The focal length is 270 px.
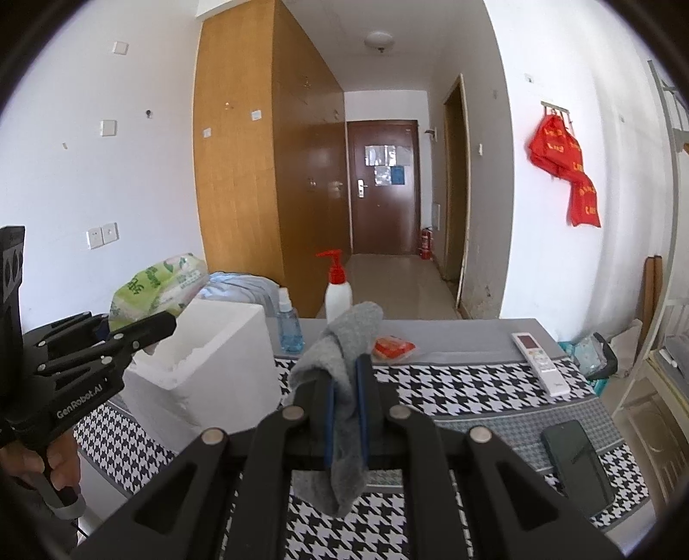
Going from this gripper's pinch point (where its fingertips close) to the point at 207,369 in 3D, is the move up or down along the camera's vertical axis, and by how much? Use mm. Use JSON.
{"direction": "down", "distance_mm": 36}

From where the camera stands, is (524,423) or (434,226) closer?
(524,423)

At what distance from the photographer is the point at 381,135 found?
324.0 cm

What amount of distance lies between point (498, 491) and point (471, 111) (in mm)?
2118

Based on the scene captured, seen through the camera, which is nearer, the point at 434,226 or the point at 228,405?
the point at 228,405

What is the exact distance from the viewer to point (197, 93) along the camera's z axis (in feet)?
3.719

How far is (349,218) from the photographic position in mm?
3737

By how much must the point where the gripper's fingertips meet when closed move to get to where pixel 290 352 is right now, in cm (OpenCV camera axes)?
(-10.7, 7.8, 36.8)

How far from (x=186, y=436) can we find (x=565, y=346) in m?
1.880

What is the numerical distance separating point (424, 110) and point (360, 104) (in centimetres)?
92.7

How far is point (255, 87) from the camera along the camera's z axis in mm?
1105

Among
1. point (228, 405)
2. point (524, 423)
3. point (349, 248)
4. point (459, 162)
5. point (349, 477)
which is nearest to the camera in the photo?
point (349, 477)

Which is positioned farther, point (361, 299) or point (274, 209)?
point (361, 299)

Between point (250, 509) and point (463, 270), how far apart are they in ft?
7.455

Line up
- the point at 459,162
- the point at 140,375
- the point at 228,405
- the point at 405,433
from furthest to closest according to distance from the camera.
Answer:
the point at 459,162
the point at 228,405
the point at 140,375
the point at 405,433

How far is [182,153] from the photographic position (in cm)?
121.6

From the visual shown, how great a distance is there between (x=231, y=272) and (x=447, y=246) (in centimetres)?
214.6

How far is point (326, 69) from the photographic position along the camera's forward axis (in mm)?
2080

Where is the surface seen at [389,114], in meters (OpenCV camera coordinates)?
(0.632, -2.543, 3.099)

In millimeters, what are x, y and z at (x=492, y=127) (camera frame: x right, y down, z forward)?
(861, -966, 1134)

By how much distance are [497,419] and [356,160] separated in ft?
12.385

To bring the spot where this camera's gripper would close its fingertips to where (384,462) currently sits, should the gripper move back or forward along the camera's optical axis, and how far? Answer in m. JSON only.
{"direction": "back", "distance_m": 0.067}

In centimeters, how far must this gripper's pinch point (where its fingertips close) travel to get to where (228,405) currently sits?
19.3

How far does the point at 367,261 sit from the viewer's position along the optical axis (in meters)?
3.613

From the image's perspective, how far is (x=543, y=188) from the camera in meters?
0.985

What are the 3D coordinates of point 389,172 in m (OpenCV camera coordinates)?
(0.624, -1.724, 3.441)

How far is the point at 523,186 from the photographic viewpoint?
1012mm
